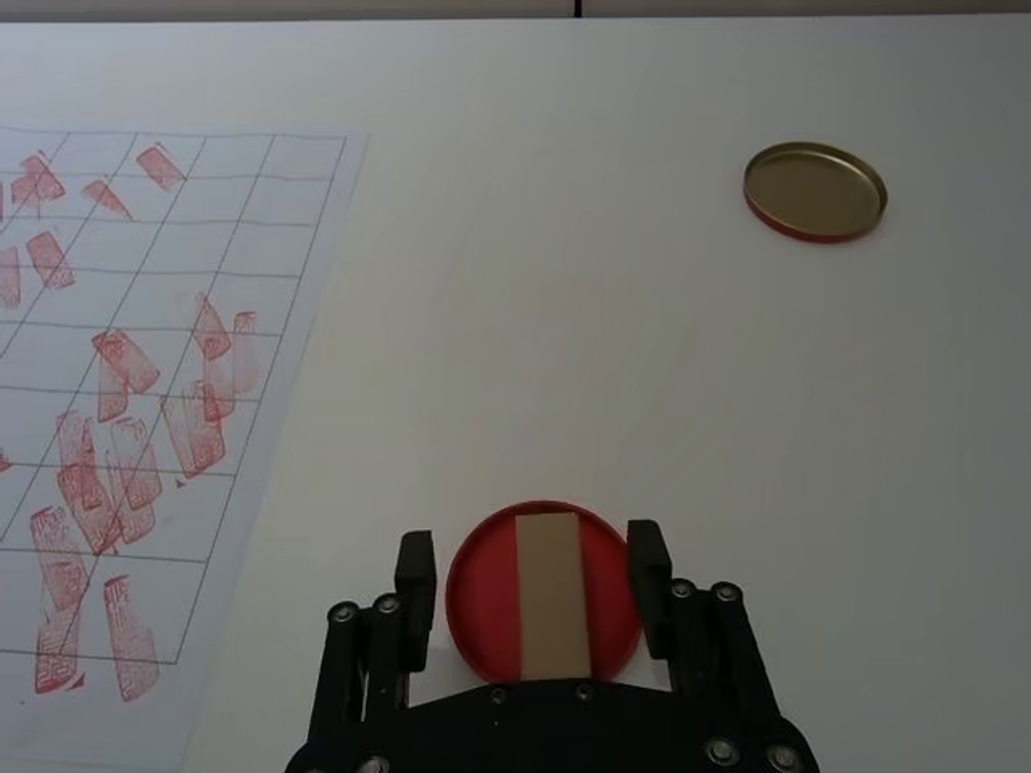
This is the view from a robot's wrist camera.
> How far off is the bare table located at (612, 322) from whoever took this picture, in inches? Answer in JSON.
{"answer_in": 10.6}
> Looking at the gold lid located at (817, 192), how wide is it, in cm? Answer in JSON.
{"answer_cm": 6.7}
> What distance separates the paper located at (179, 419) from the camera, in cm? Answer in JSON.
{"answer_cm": 25.1}
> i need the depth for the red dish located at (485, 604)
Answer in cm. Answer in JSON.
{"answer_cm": 20.3}
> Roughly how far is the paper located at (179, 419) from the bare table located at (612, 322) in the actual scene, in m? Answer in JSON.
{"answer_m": 0.180}
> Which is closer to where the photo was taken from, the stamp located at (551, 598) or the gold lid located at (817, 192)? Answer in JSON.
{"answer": "stamp"}
